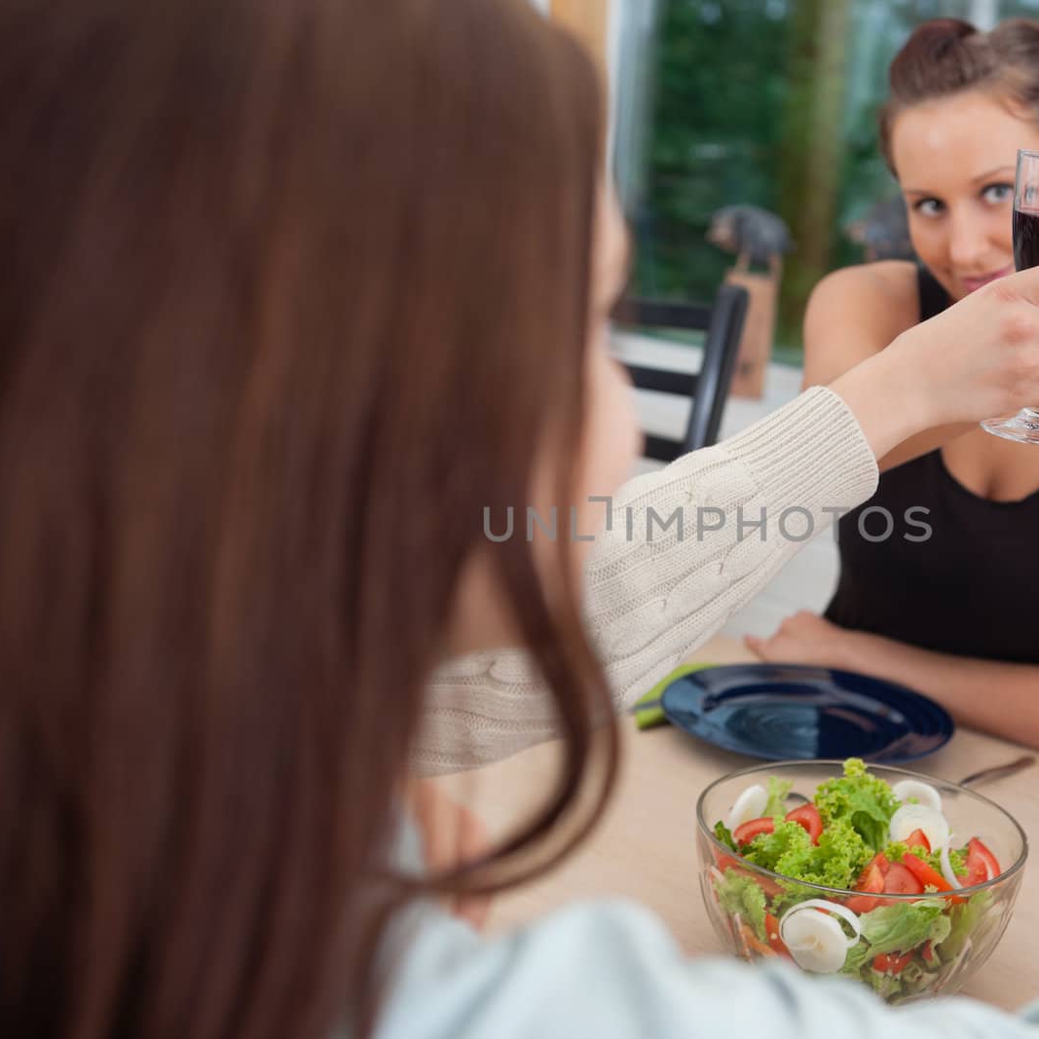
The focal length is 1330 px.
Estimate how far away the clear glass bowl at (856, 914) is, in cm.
91.4
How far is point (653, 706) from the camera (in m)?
1.459
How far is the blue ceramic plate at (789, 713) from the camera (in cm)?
147.1
